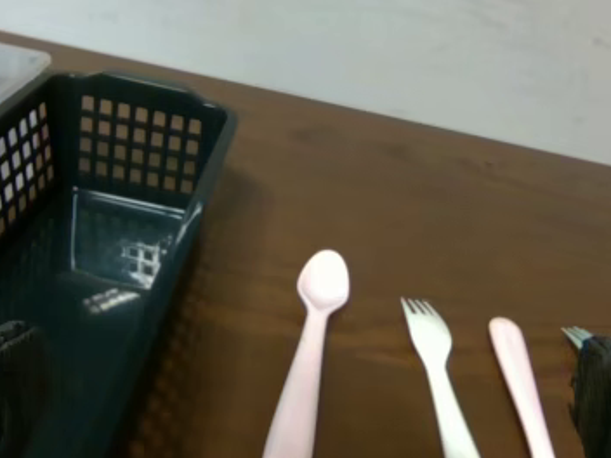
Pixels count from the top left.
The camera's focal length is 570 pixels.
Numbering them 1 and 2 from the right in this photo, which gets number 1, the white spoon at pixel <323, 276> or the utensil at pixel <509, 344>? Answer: the utensil
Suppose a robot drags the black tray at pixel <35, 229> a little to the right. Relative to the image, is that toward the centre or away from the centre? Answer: toward the centre
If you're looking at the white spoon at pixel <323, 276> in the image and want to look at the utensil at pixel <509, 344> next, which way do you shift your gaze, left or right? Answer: right
